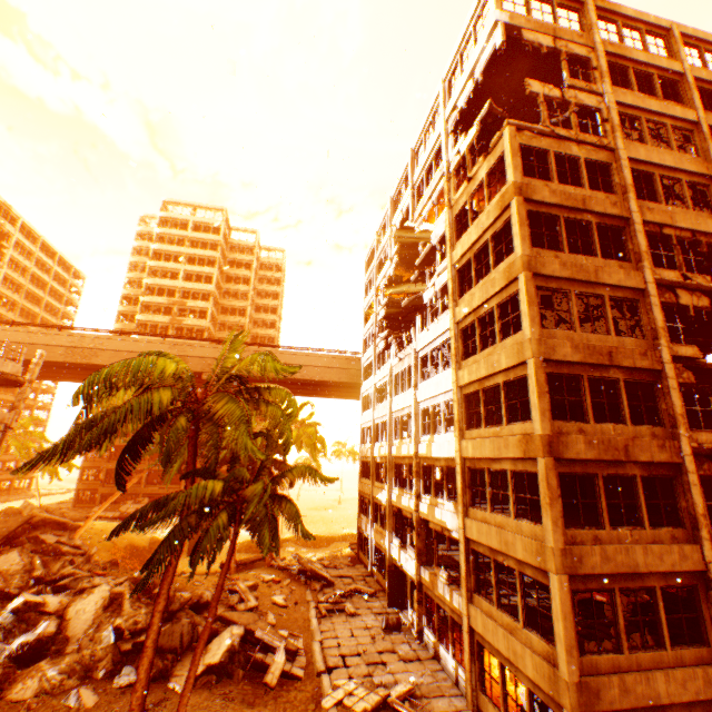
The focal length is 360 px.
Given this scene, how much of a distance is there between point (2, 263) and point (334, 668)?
227 feet

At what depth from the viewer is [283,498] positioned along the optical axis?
10633 mm

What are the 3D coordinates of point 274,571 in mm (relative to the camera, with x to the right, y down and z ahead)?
(-5886, 15495, 25625)

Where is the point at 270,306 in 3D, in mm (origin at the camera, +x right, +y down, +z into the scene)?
(-16241, -9448, 67938)

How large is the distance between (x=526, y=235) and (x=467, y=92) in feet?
33.8

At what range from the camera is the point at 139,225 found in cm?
6178

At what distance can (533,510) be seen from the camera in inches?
693

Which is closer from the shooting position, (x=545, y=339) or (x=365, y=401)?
(x=545, y=339)

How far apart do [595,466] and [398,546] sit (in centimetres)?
1454

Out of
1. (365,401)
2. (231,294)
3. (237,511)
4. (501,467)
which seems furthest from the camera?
(231,294)

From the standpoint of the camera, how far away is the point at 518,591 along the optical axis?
36.1 ft

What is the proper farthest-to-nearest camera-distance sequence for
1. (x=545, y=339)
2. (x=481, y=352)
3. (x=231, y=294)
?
(x=231, y=294), (x=481, y=352), (x=545, y=339)

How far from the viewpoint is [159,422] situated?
10789 millimetres

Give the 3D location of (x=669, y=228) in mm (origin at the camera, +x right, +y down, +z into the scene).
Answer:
(12432, -5057, 14133)

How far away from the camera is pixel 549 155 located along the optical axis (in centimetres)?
1394

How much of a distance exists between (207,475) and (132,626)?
10341 millimetres

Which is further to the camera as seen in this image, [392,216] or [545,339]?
[392,216]

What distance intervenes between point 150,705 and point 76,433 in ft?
32.7

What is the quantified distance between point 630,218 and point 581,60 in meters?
8.35

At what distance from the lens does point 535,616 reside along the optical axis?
42.5 feet

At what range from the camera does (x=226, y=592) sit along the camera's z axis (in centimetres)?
2058

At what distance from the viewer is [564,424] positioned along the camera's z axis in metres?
10.9

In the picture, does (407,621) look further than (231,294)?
No
